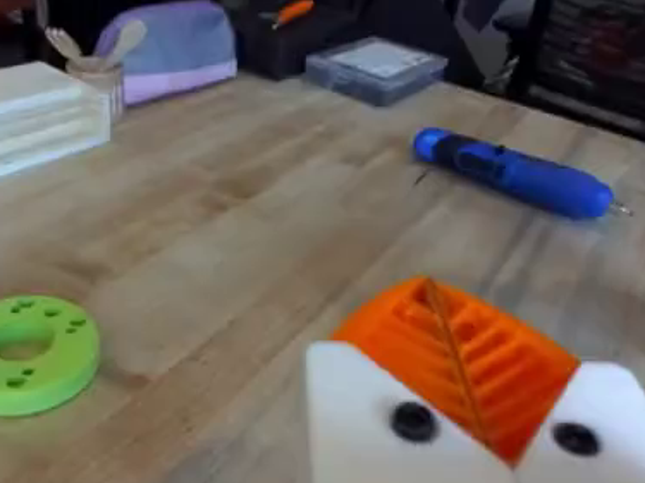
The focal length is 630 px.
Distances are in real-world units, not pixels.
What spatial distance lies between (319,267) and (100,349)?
0.19 meters

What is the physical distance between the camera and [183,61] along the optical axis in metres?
0.78

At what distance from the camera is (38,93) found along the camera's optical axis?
601 millimetres

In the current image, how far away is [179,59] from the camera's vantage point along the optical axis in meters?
0.77

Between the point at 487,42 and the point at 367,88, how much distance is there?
1.81 meters

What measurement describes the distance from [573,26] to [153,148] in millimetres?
1569

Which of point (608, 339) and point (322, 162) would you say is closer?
point (608, 339)

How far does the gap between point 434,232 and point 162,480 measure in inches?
14.26

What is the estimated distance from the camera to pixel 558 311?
52.4 cm

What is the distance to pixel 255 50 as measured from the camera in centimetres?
88.3

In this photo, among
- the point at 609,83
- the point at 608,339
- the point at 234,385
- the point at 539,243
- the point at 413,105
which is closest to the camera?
the point at 234,385

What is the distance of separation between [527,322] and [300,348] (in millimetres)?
190

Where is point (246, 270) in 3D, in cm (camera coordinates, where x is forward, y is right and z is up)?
(50.1, -6.1, -2.4)

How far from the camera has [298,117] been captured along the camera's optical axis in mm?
794

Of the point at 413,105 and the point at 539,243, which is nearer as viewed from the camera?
the point at 539,243

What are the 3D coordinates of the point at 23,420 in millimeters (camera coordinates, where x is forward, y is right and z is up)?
(341, -171, -102)

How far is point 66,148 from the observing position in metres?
0.62

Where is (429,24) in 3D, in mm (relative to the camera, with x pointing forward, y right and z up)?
(1967, 319, 655)

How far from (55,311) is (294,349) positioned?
161 mm

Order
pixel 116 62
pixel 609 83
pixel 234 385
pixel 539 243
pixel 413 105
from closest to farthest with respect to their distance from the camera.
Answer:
pixel 234 385 < pixel 539 243 < pixel 116 62 < pixel 413 105 < pixel 609 83

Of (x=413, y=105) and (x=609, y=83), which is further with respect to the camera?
(x=609, y=83)

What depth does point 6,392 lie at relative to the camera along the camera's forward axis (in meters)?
0.33

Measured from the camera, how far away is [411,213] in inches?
24.63
